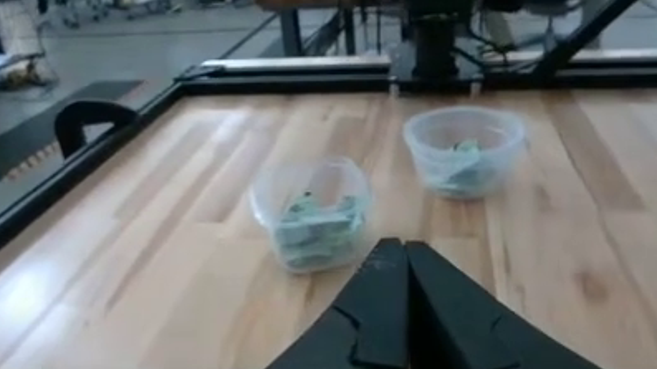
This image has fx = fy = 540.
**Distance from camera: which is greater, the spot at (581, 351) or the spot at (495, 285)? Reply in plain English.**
Between the spot at (581, 351) and the spot at (495, 285), the greater distance from the camera belongs to the spot at (495, 285).

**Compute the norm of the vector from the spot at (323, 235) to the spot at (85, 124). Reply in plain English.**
As the crow flies, the spot at (323, 235) to the spot at (85, 124) is 16.4 inches.

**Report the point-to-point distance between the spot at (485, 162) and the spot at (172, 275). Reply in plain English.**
Measured point to point, the spot at (485, 162) and the spot at (172, 275) are 10.6 inches apart.

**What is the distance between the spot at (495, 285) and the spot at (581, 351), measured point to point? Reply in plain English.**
The actual distance between the spot at (495, 285) and the spot at (581, 351) is close to 2.9 inches.

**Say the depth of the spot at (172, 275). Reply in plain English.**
The image puts the spot at (172, 275) at a depth of 16.7 inches.

